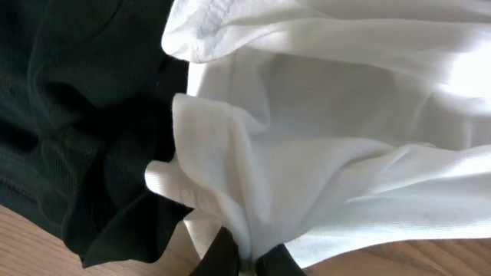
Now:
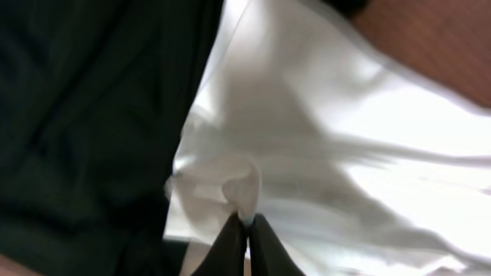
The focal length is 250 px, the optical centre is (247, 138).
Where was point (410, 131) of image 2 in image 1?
out of view
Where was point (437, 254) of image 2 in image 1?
out of view
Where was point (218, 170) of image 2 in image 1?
[256, 50]
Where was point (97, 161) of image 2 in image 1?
[54, 24]
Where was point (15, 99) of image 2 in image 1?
out of view
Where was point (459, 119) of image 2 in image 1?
out of view
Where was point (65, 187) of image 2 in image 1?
[19, 72]
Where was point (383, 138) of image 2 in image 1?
out of view
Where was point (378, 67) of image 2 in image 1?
out of view
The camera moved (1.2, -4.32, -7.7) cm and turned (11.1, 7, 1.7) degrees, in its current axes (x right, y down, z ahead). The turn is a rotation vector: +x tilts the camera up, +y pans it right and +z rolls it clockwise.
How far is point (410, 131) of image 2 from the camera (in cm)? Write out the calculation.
Same point in image 1: out of view, so can't triangulate
Depth ~ 21.4 cm
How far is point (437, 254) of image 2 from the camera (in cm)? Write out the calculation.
Same point in image 1: out of view, so can't triangulate
Depth ~ 24.1 cm
